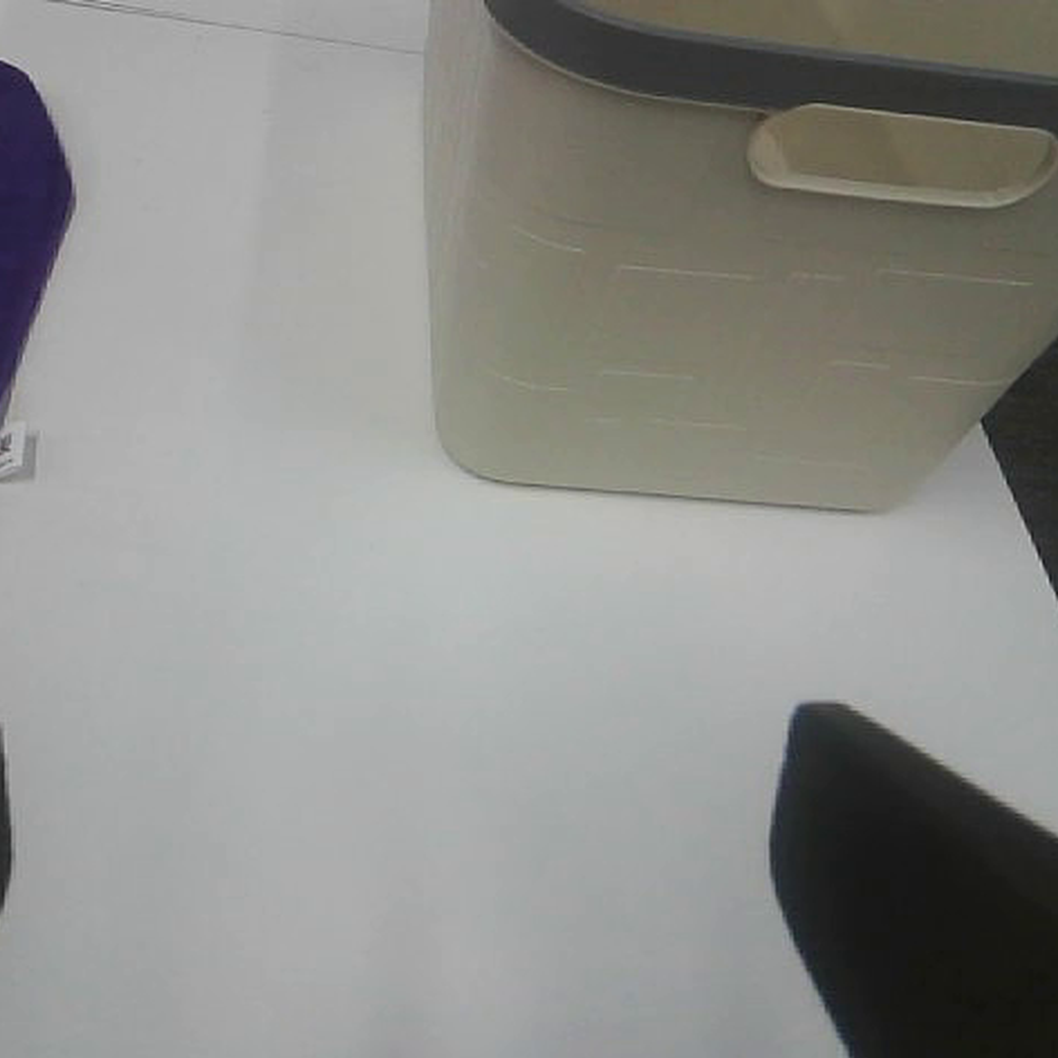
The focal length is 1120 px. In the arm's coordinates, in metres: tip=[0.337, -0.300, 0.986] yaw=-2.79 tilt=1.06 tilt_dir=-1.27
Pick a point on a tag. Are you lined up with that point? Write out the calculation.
Tag: pixel (5, 451)
Spot straight below the gripper: below the picture
Gap right in the picture ≈ -0.127 m
Gap up in the picture ≈ 0.253 m
Picture right, in the arm's axes = (cos(yaw), sin(yaw)) = (cos(-2.79), sin(-2.79)) = (-0.939, -0.344)
Picture up, in the arm's axes = (-sin(yaw), cos(yaw)) = (0.344, -0.939)
Move = gap right × picture right + gap up × picture up = -0.127 × (-0.939, -0.344) + 0.253 × (0.344, -0.939) = (0.206, -0.194) m
Goal = tip + move = (0.337, -0.300) + (0.206, -0.194) = (0.543, -0.494) m
Distance to move = √(0.206² + (-0.194)²) = 0.283 m
Lined up (within 0.02 m)? 0.283 ≥ 0.02, so no
